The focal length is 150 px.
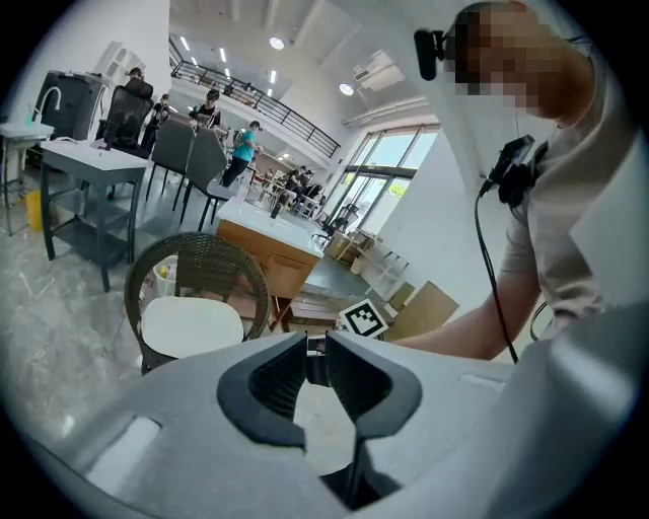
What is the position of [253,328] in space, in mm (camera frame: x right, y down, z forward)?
(-291, 304, 578)

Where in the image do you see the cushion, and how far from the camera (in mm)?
(191, 325), 456 mm

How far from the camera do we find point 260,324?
1.871 feet

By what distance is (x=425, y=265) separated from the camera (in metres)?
2.22

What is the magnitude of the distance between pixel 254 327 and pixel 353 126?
24.628ft

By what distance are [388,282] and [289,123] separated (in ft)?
21.52

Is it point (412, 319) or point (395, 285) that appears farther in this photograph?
point (395, 285)

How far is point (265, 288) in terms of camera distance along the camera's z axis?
635mm

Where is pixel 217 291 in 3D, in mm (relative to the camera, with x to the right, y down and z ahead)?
(-501, 166, 642)

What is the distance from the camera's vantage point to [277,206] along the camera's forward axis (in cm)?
98.6

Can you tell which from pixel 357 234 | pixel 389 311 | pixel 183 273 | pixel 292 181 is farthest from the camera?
pixel 292 181

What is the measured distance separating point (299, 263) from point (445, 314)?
2181 mm

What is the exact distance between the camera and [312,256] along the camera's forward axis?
897 millimetres

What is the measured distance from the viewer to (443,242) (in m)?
2.07

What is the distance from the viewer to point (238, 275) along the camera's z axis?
0.67m

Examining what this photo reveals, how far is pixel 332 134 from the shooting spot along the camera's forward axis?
5.34 m

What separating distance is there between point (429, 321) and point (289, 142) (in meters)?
6.97

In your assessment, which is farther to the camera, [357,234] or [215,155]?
[357,234]
